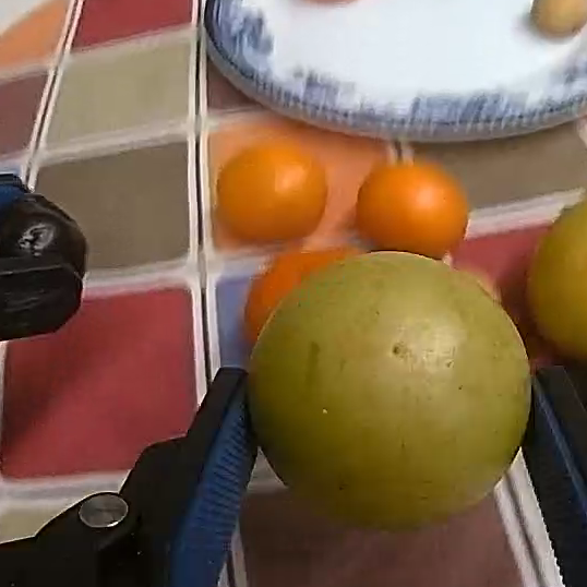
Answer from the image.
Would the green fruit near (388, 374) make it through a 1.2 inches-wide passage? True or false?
False.

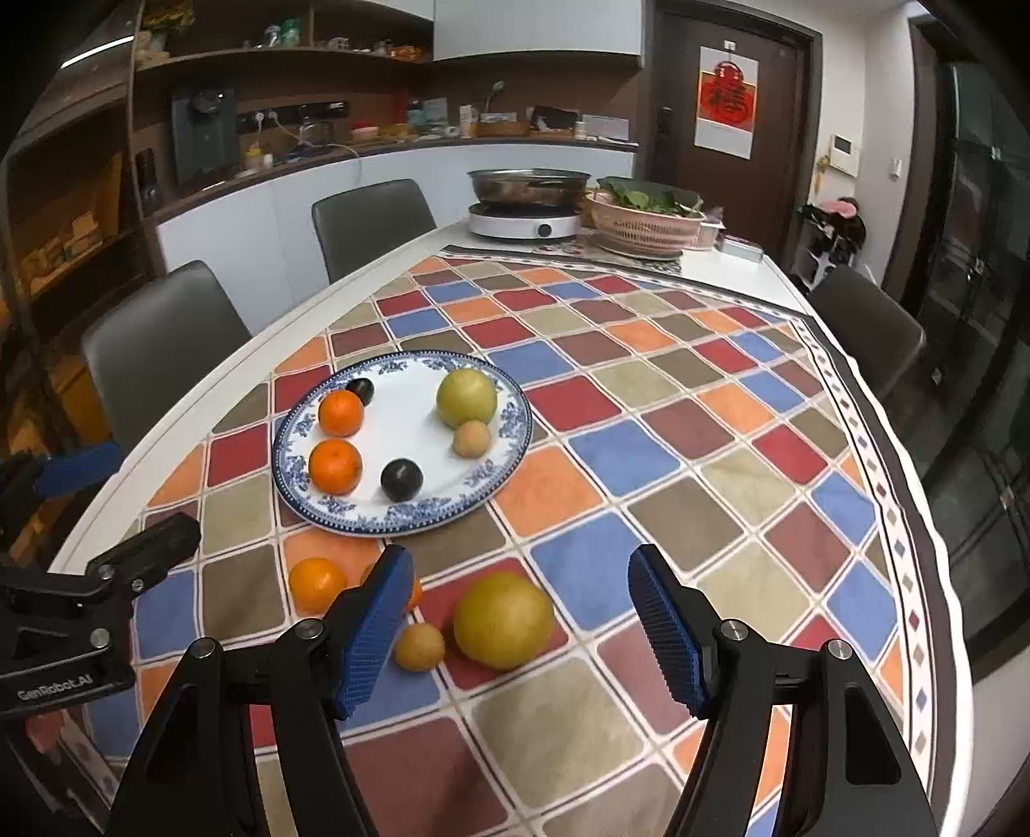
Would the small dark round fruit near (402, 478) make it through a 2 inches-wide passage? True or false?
True.

